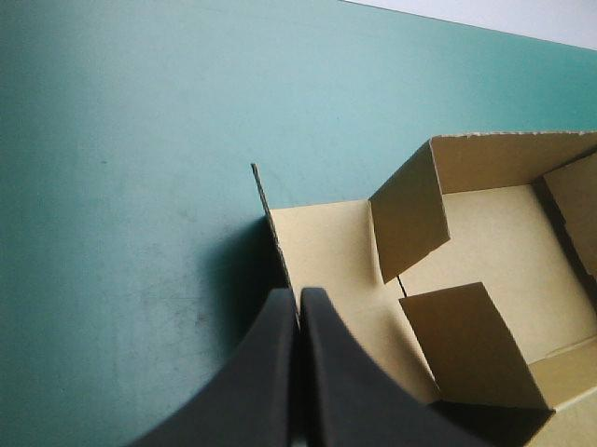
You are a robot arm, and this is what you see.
the point at (332, 27) depth value = 0.554 m
camera range to the point at (91, 115) = 0.383 m
nearer of the point at (296, 342) and the point at (200, 404) = the point at (200, 404)
foreground pick, the point at (217, 92) vs the point at (417, 61) = the point at (217, 92)
the point at (244, 151) distance to camera = 0.423 m
distance between the point at (417, 61) and the point at (200, 404) = 0.579 m
the point at (217, 92) distance from the point at (91, 115) = 0.116 m
